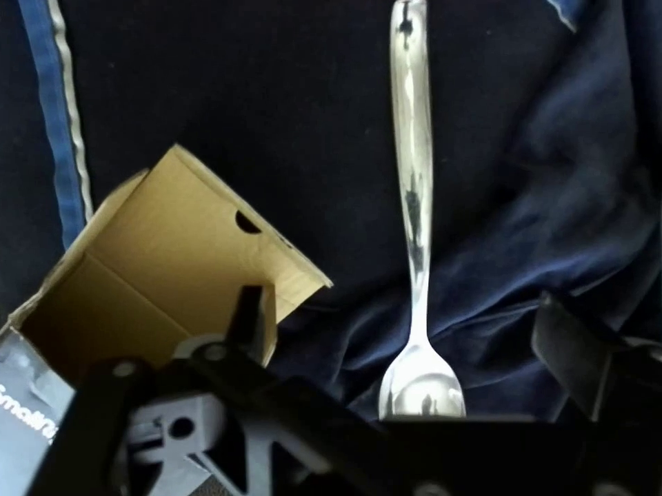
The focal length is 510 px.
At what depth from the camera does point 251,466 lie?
9.6 centimetres

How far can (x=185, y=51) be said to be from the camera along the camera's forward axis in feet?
0.701

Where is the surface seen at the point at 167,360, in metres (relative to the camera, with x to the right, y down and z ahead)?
(-0.077, 0.053, 0.233)

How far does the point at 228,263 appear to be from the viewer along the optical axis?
0.218 meters

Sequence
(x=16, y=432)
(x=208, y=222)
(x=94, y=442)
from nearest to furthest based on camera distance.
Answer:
(x=94, y=442), (x=16, y=432), (x=208, y=222)

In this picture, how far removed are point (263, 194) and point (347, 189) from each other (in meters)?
0.037

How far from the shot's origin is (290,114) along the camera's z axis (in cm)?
21.3

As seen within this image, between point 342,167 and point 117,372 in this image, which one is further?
point 342,167

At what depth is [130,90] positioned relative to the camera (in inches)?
8.62

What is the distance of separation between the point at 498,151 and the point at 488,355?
0.087 meters

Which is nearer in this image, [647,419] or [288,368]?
[647,419]

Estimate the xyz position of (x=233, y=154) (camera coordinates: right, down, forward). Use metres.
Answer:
(-0.042, -0.040, 0.217)

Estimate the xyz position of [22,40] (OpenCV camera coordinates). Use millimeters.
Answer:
(-142, -96, 226)

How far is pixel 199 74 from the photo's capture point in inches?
8.41

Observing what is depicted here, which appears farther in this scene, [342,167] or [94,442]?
[342,167]

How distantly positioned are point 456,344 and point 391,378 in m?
0.033

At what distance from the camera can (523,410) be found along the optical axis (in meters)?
0.228

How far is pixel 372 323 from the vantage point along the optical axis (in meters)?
0.223

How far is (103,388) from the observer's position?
0.322 feet

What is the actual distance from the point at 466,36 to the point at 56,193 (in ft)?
0.658

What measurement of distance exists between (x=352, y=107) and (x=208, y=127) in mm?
62

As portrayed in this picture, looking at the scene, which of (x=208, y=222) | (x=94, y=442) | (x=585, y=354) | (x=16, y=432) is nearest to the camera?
(x=94, y=442)
